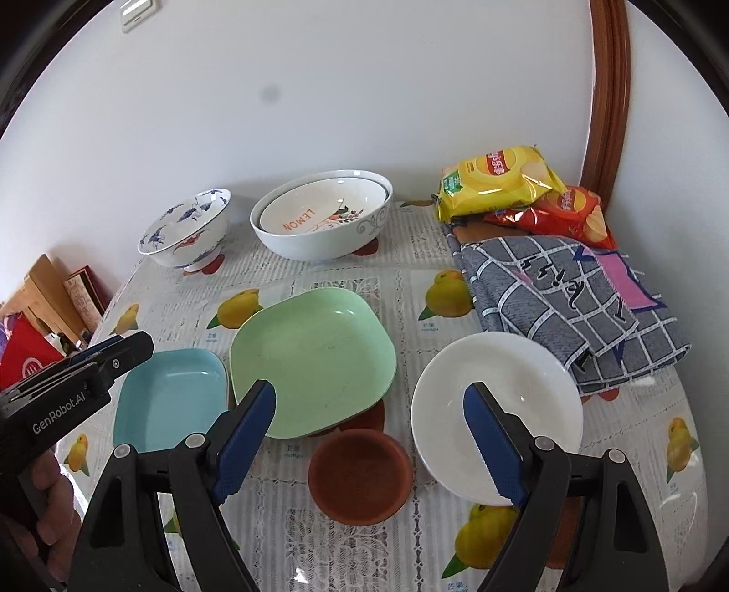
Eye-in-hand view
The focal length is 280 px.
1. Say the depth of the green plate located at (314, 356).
26.8 cm
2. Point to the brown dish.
(360, 474)
